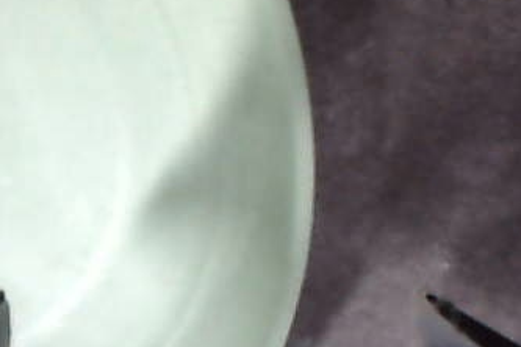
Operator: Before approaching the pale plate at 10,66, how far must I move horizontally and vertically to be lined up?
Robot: left: 1.9 inches, up: 1.5 inches
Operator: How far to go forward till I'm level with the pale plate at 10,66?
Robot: about 1.7 inches
